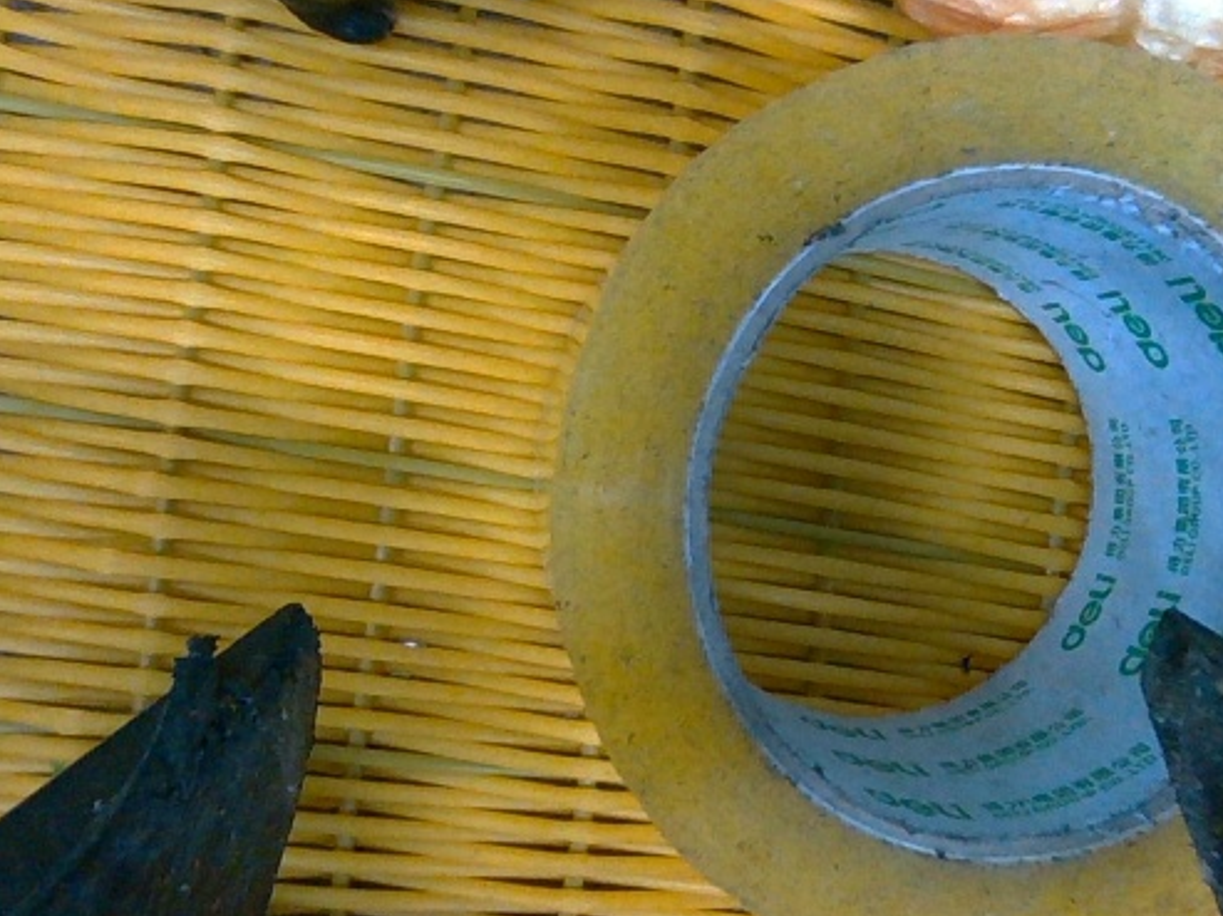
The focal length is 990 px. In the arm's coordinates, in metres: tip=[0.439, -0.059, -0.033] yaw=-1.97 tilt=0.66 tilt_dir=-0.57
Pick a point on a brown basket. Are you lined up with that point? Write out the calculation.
Brown basket: at (217, 348)
Spot straight below the gripper: (715, 640)
Gap right in the image: about -0.067 m
Gap up in the image: about 0.040 m
Image right, in the arm's axes = (cos(yaw), sin(yaw)) = (cos(-1.97), sin(-1.97)) = (-0.389, -0.921)
Image up, in the arm's axes = (-sin(yaw), cos(yaw)) = (0.921, -0.389)
Move = gap right * image right + gap up * image up = -0.067 * (-0.389, -0.921) + 0.040 * (0.921, -0.389) = (0.063, 0.046) m
Target = tip + move = (0.439, -0.059) + (0.063, 0.046) = (0.502, -0.013) m
Distance to move = sqrt(0.063^2 + 0.046^2) = 0.078 m
Lined up (within 0.02 m)? 0.078 >= 0.02, so no
